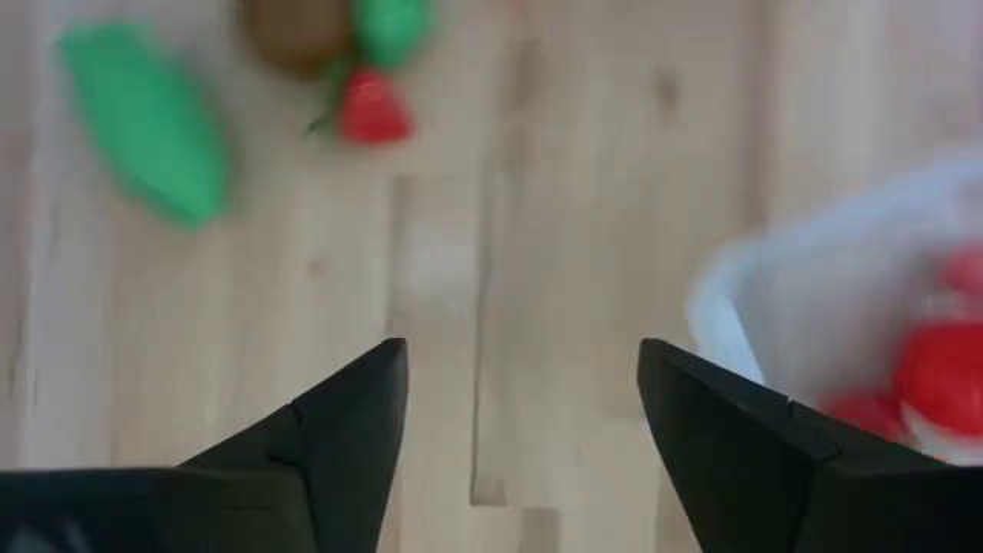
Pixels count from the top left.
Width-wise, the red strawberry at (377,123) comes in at 3 cm.
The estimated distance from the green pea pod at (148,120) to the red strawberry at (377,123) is 9 cm.
